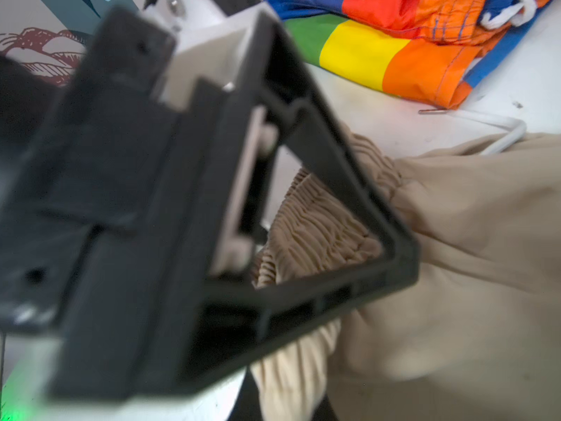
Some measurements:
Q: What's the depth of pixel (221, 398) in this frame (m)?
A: 0.15 m.
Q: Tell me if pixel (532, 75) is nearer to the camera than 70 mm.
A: No
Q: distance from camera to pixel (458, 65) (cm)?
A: Around 16 cm.
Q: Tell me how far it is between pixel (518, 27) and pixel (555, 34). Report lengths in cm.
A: It's about 3 cm.
